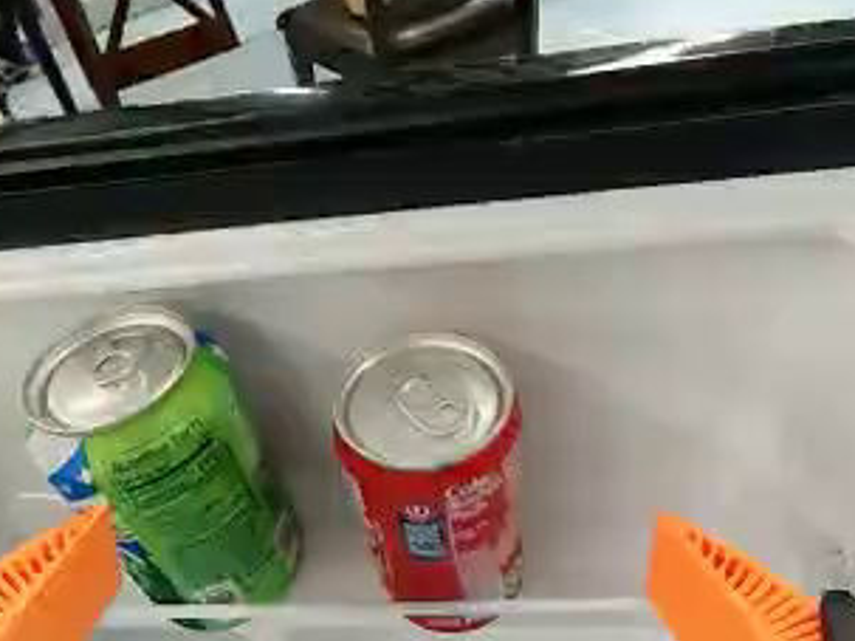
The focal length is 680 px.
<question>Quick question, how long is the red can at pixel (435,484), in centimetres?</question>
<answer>~10.2 cm.</answer>
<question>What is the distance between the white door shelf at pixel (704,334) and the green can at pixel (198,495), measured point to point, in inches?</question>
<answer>~6.7 in.</answer>
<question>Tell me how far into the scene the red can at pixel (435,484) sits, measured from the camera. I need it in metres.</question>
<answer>~0.187 m.</answer>
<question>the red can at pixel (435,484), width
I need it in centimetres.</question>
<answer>~4.8 cm.</answer>
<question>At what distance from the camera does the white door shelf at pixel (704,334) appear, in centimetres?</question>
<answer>~21.9 cm.</answer>
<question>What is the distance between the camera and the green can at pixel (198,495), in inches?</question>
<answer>~8.3 in.</answer>
